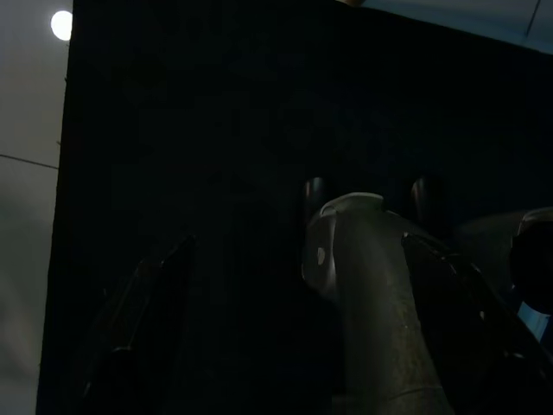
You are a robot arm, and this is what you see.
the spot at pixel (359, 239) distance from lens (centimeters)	22.2
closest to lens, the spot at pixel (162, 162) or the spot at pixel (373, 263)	spot at pixel (373, 263)
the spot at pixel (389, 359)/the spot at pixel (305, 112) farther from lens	spot at pixel (305, 112)
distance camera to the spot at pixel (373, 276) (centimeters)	18.5
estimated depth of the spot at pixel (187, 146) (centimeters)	59.9
